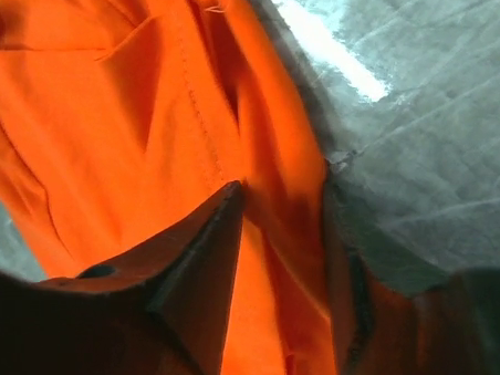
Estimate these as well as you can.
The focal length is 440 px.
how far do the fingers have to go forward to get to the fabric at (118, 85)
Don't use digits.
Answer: four centimetres
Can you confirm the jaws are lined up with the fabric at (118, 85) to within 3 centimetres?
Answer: no
